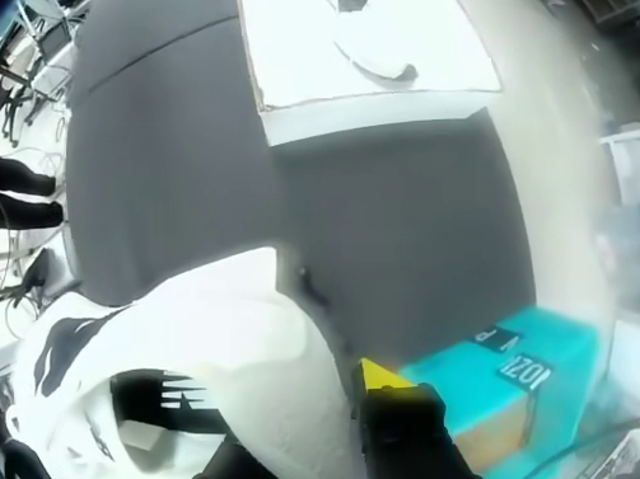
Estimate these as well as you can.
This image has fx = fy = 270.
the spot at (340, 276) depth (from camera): 327 millimetres
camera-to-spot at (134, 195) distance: 307 millimetres
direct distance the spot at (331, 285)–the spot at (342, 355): 93 millimetres
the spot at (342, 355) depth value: 321 millimetres
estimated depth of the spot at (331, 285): 326 millimetres
